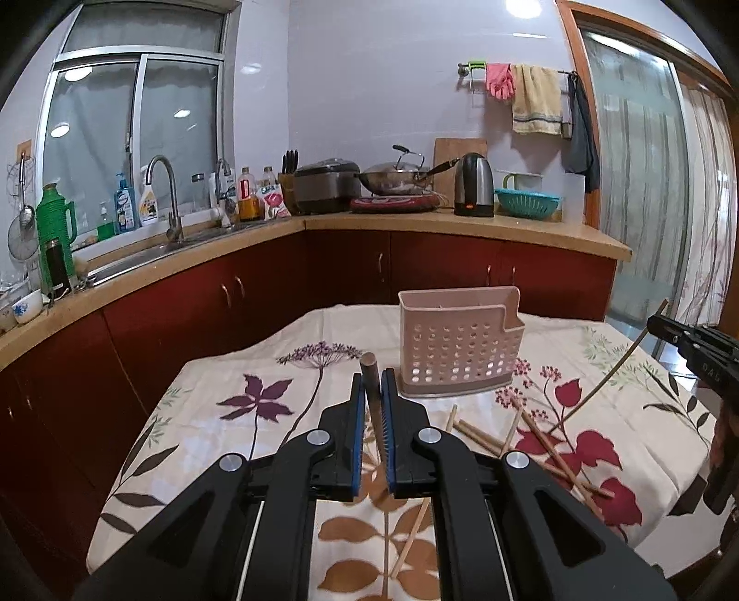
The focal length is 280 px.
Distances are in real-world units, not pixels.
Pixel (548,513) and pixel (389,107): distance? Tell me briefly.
Pixel (548,513) and pixel (389,107) are 160.8 centimeters apart.
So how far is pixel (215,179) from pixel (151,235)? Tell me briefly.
Pixel (215,179) and pixel (151,235) sit about 41.9 centimeters from each other.
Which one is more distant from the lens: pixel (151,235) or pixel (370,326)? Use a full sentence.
Checking pixel (151,235) against pixel (370,326), the farther from the camera turns out to be pixel (151,235).
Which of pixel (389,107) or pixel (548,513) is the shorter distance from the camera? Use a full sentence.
Between pixel (389,107) and pixel (548,513), the one closer to the camera is pixel (548,513).
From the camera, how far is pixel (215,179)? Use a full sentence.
From the viewpoint of this photo, pixel (215,179) is 112.1 centimeters away.
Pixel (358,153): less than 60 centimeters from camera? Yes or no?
No.
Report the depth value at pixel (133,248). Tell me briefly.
The depth of pixel (133,248) is 85.0 centimeters.
